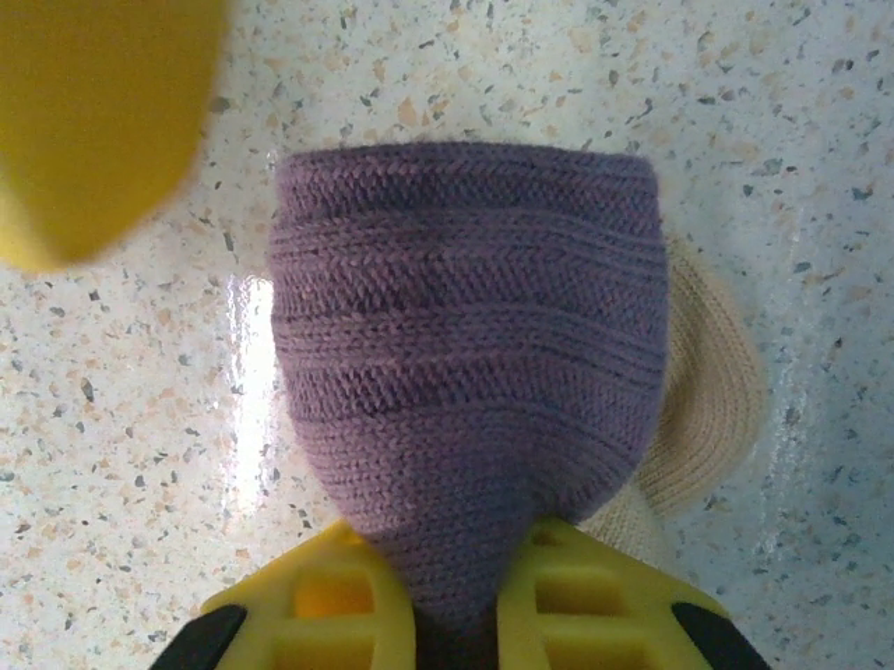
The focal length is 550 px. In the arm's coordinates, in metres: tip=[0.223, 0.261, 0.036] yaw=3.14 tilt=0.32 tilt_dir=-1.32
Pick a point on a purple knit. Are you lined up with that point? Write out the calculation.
Purple knit: at (470, 299)
Going straight down, the gripper lands at: (467, 475)
Gap right in the picture ≈ 0.004 m
Gap up in the picture ≈ 0.043 m
Picture right, in the arm's axes = (cos(yaw), sin(yaw)) = (cos(3.14), sin(3.14)) = (-1.000, 0.002)
Picture up, in the arm's axes = (-sin(yaw), cos(yaw)) = (-0.002, -1.000)
Move = gap right × picture right + gap up × picture up = 0.004 × (-1.000, 0.002) + 0.043 × (-0.002, -1.000) = (-0.004, -0.043) m
Goal = tip + move = (0.223, 0.261) + (-0.004, -0.043) = (0.219, 0.218) m
Length of the move = √((-0.004)² + (-0.043)²) = 0.043 m
Lined up (within 0.02 m)? 0.043 ≥ 0.02, so no
